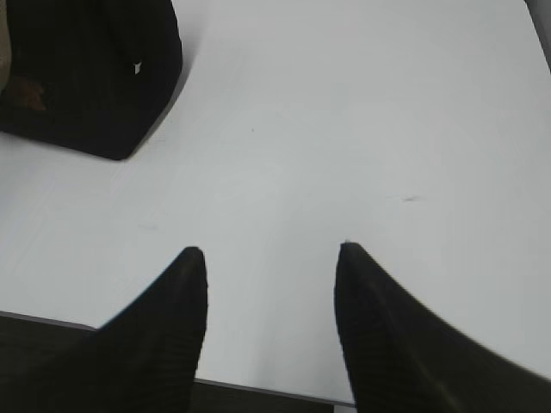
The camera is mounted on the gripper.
Prompt: What's the camera depth reading for the spot at pixel column 244, row 43?
Response: roughly 53.5cm

Prompt: Distance of the spot at pixel column 347, row 151 from the lens?
Response: roughly 45.6cm

Prompt: Depth reading at the spot at pixel column 201, row 306?
Response: roughly 11.1cm

